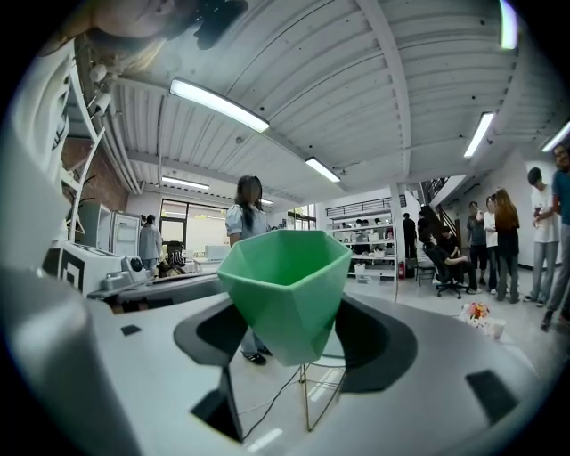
> Depth of pixel 356,180 from the viewer? [metres] Answer in a sentence.
The range from the camera to pixel 356,180 is 4.00 meters.
> the depth at pixel 220,127? [metres] Answer in a sentence.
Pixel 220,127 is at a depth of 1.91 meters.
> How far away does pixel 346,215 sit from the point where this was shot? [metres] Answer in a sentence.
Pixel 346,215 sits 4.14 meters from the camera.
> Is pixel 273,192 nearer the camera than pixel 402,172, or is it the reverse? Answer in a sentence.
For pixel 273,192 versus pixel 402,172, closer to the camera is pixel 402,172.
> Is pixel 223,191 at a shallower depth than pixel 380,251? (Y/N)
N
> Pixel 346,215 to pixel 380,251, how far? [metres] Answer in a sentence.
The straight-line distance between pixel 346,215 and pixel 380,251 is 1.51 meters.
